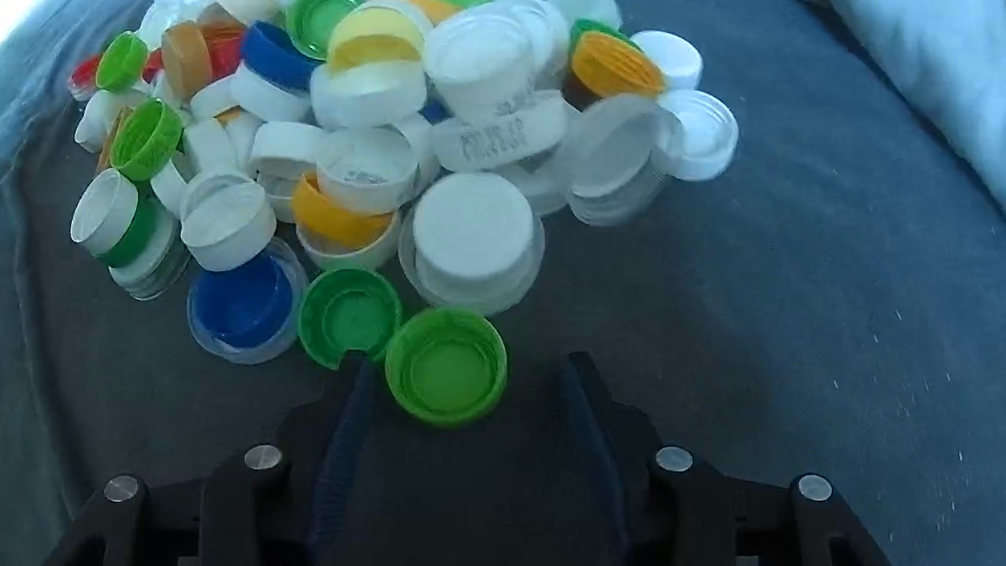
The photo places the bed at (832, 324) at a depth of 111 mm.
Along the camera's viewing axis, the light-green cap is 115 mm out.
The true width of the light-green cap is 29 mm.
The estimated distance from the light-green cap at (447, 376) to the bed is 111 mm.
